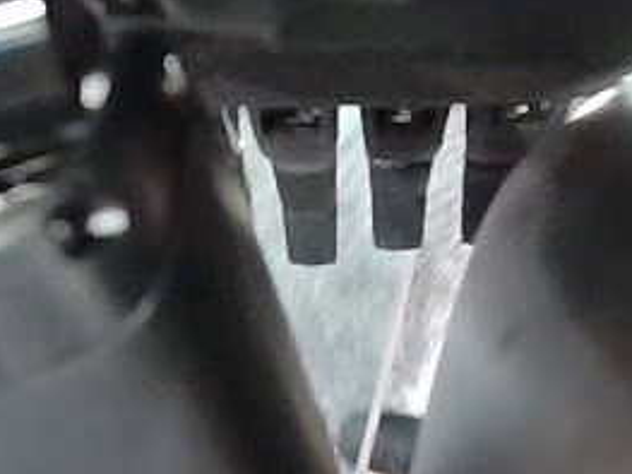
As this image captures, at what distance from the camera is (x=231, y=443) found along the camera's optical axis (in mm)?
67

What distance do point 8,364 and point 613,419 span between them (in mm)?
58

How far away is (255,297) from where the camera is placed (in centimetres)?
7.0

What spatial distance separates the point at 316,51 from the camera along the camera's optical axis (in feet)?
0.211

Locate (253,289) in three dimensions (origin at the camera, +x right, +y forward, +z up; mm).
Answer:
(-6, 70, -5)

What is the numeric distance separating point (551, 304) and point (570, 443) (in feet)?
0.073

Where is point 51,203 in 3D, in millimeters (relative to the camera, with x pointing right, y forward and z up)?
(-20, 54, 2)

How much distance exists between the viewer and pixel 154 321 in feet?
0.196

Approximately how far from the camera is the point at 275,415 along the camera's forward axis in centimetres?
7.2

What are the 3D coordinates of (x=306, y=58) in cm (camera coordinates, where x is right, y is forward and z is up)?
(-0.1, 6.7, 1.6)

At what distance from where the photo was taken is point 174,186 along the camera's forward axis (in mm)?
62

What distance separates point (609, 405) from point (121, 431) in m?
0.049

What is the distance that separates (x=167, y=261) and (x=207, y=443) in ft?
0.060

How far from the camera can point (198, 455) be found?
0.216 ft

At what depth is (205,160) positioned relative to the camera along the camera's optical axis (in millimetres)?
66

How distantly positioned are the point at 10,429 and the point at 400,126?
0.087m

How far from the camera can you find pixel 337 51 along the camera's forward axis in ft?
0.210

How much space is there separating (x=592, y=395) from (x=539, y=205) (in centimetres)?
4.2
